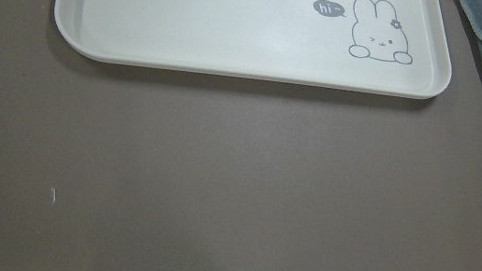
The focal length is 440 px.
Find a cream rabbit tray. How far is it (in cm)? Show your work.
Position in the image: (316, 5)
Opposite edges: (54, 11), (439, 11)
Size in the image = 439 - 54 = 385 px
Actual size ~ 31.5 cm
Distance = focal length * actual size / size in the image = 440 * 31.5 / 385 = 36.0 cm
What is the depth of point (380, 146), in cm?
33.4
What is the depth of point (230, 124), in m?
0.304
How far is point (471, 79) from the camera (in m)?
0.385
